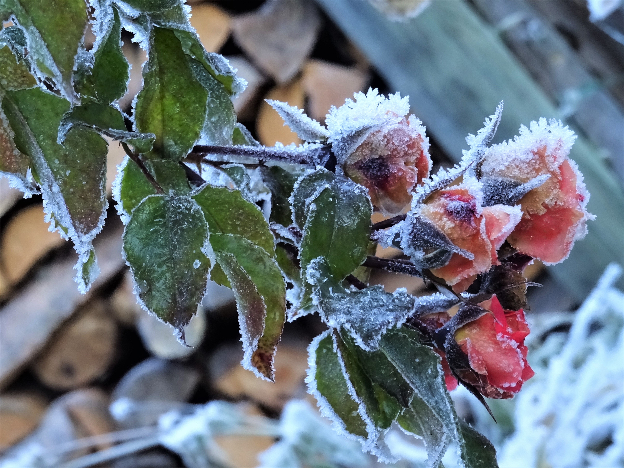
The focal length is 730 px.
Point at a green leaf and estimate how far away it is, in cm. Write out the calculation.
Pixel: (263, 287)
Edge pixels: (241, 236), (273, 380)
Size in the image = √((273 - 241)² + (380 - 236)²) = 148 px
Physical size ≈ 4.1 cm
Distance from the camera = focal length × physical size / size in the image = 730 × 4.1 / 148 = 20.2 cm
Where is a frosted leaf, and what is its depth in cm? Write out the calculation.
Pixel: (367, 306)
Edge pixels: (312, 296), (453, 304)
Size in the image = √((453 - 312)² + (304 - 296)²) = 141 px
Physical size ≈ 3.6 cm
Distance from the camera = focal length × physical size / size in the image = 730 × 3.6 / 141 = 18.6 cm
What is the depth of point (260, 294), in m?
0.200
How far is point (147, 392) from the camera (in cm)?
70.8
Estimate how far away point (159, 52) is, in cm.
20.5
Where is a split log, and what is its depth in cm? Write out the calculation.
Pixel: (79, 349)
Edge pixels: (46, 385), (110, 314)
Size in the image = √((110 - 46)² + (385 - 314)²) = 96 px
Physical size ≈ 9.2 cm
Distance from the camera = focal length × physical size / size in the image = 730 × 9.2 / 96 = 70.0 cm
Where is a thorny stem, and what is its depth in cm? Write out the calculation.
Pixel: (265, 153)
Edge pixels: (193, 150), (327, 155)
Size in the image = √((327 - 193)² + (155 - 150)²) = 134 px
Physical size ≈ 4.0 cm
Distance from the camera = focal length × physical size / size in the image = 730 × 4.0 / 134 = 21.8 cm
